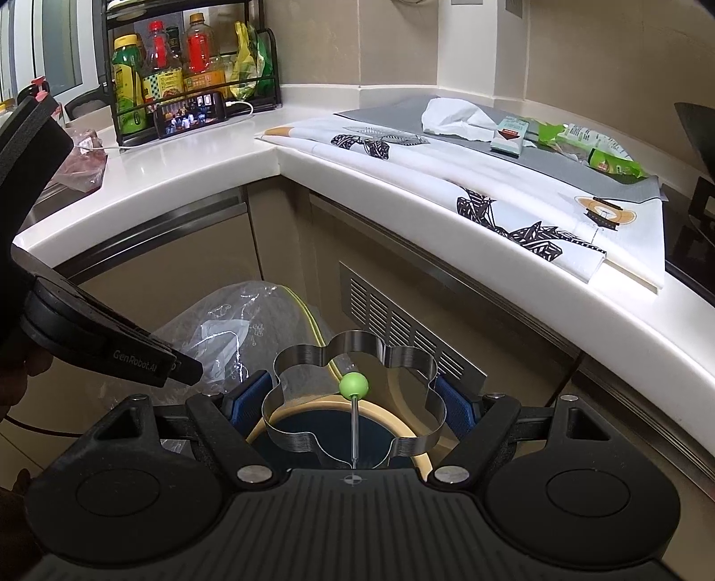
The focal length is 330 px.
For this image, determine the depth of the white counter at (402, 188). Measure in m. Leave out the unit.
0.255

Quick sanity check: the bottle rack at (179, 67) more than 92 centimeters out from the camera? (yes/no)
No

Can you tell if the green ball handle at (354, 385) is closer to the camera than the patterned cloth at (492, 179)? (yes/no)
Yes

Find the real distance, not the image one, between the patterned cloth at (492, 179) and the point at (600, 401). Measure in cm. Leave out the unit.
19.1

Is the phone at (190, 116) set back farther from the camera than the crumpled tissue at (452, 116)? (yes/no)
Yes

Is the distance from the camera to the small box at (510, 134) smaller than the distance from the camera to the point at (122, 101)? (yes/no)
Yes

